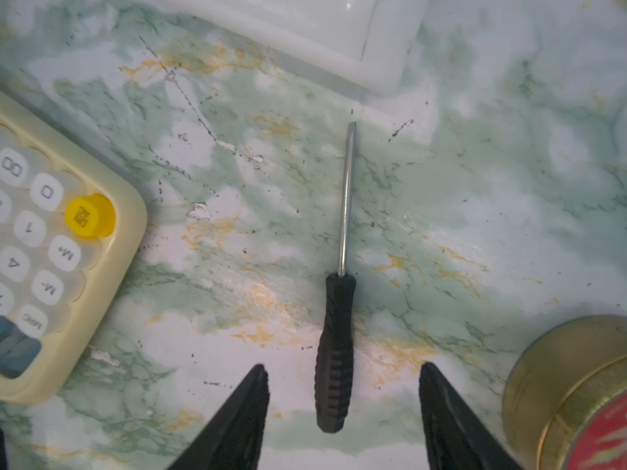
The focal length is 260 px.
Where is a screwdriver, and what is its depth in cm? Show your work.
Location: (335, 344)
Edge pixels: (330, 432), (348, 125)
Size in the image = √((348 − 330)² + (432 − 125)²) = 308 px
Actual size ≈ 14.5 cm
Depth = focal length × actual size / size in the image = 260 × 14.5 / 308 = 12.2 cm
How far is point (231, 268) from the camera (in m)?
0.14
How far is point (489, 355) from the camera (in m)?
0.14
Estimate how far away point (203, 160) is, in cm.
13.7
